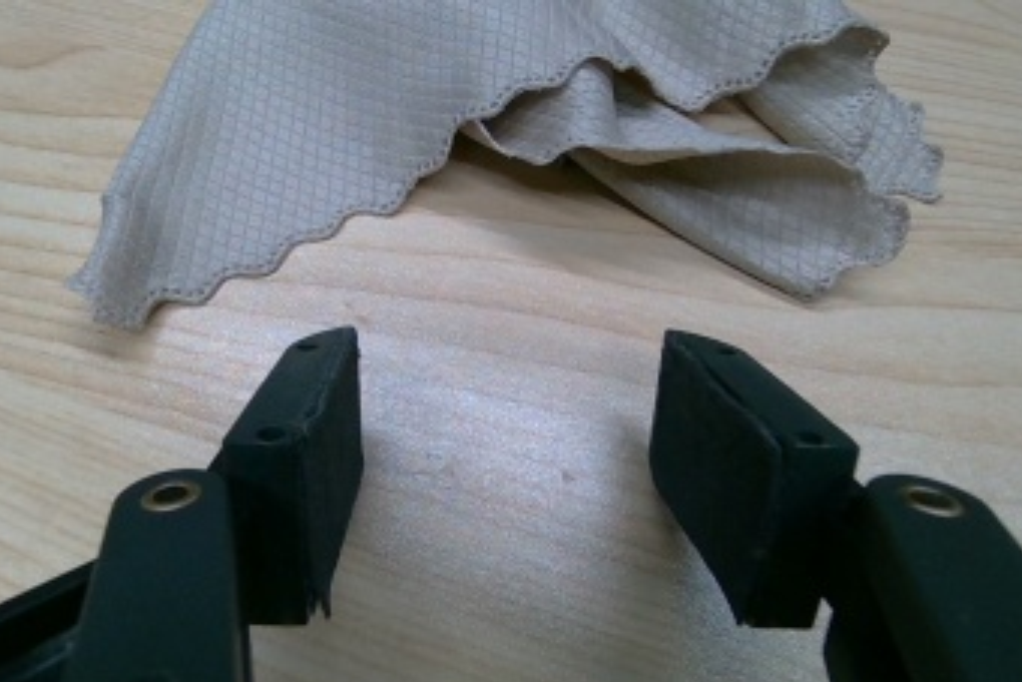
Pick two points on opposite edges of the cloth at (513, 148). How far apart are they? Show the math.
True size ≈ 17.4 cm
Edges: (119, 166), (921, 130)
Apparent size = √((921 - 119)² + (166 - 130)²) = 803 px
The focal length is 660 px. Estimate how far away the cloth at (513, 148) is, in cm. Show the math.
Distance = focal length · true size / apparent size = 660 · 17.4 / 803 = 14.3 cm
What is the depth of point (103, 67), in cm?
15.7
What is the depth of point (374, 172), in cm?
13.9
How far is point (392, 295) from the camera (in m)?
0.123
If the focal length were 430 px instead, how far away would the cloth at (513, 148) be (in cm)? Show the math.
Distance = focal length · true size / apparent size = 430 · 17.4 / 803 = 9.3 cm
